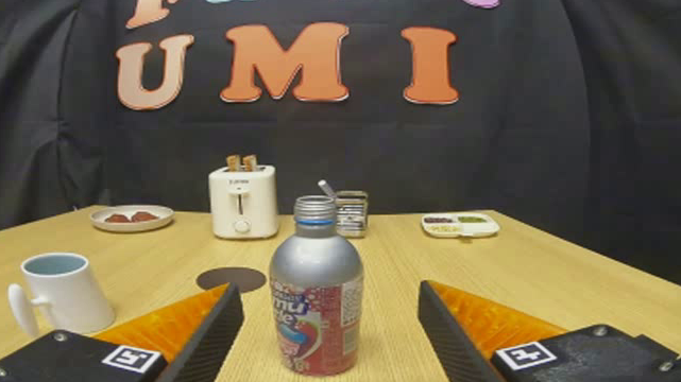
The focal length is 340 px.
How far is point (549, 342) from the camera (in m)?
0.069
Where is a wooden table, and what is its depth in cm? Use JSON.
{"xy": [567, 271], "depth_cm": 39.8}
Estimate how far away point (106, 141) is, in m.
0.969
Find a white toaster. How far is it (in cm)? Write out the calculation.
Position in the image: (243, 202)
Edges: (211, 204), (276, 200)
Size in pixels = √((276 - 211)² + (204 - 200)²) = 65 px
Physical size ≈ 13.3 cm
Depth = focal length · physical size / size in pixels = 340 · 13.3 / 65 = 69.6 cm
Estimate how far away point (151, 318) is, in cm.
10.4
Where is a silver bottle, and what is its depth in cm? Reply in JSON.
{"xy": [316, 299], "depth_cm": 21.5}
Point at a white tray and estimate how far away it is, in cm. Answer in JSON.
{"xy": [460, 225], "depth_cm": 67.9}
